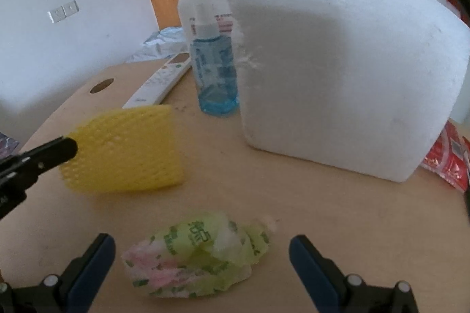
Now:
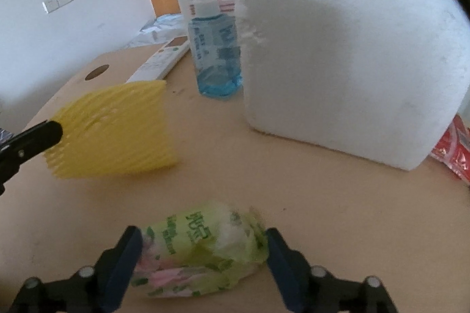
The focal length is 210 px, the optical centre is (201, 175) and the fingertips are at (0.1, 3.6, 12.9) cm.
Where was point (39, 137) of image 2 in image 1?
[56, 151]
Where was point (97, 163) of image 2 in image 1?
[108, 175]
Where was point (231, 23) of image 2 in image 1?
[230, 46]
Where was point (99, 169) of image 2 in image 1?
[111, 182]
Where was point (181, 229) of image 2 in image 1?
[182, 233]
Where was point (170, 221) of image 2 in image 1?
[175, 229]
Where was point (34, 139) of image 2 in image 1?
[52, 153]
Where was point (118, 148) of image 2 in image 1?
[126, 161]
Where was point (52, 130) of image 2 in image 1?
[68, 146]
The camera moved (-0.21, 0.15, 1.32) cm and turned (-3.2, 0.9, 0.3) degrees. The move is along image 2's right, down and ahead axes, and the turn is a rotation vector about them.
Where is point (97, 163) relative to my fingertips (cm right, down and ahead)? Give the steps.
Match in image 1: (108, 175)
Lens distortion: too large to triangulate
Estimated depth ≈ 14.8 cm
Right of the camera ≈ -8.1 cm
Down from the camera ≈ -0.9 cm
Offset = (right, down, depth) - fingertips = (-8.1, -0.9, 14.8) - (0.1, 3.6, 12.9) = (-8.2, -4.5, 1.9) cm
Between the fingers? no
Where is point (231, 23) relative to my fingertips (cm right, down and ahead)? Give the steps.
Match in image 1: (230, 46)
Lens distortion: too large to triangulate
Estimated depth ≈ 15.0 cm
Right of the camera ≈ 2.7 cm
Down from the camera ≈ -13.6 cm
Offset = (right, down, depth) - fingertips = (2.7, -13.6, 15.0) - (0.1, 3.6, 12.9) = (2.6, -17.2, 2.1) cm
Between the fingers? no
